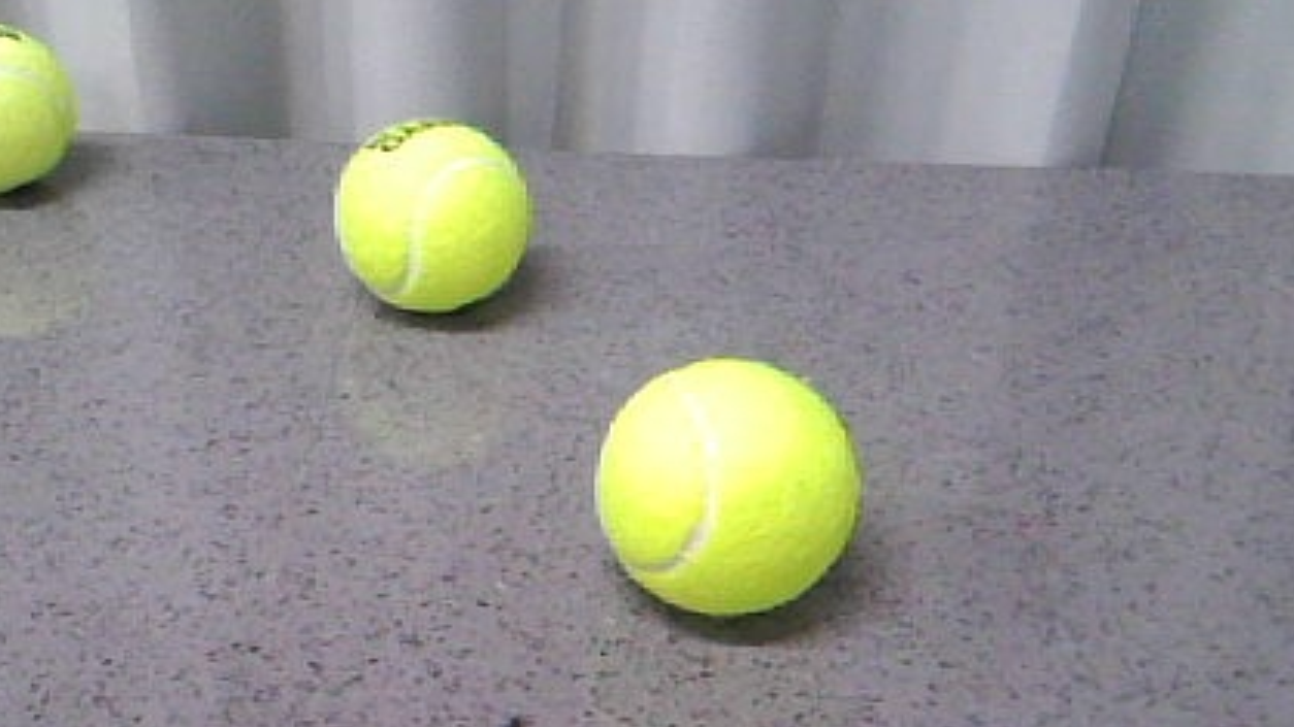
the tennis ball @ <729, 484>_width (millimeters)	65
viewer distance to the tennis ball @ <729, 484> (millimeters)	368
